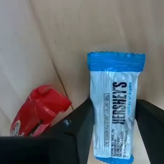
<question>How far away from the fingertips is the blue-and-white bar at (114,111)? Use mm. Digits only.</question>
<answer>15</answer>
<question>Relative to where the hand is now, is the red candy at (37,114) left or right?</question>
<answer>left</answer>
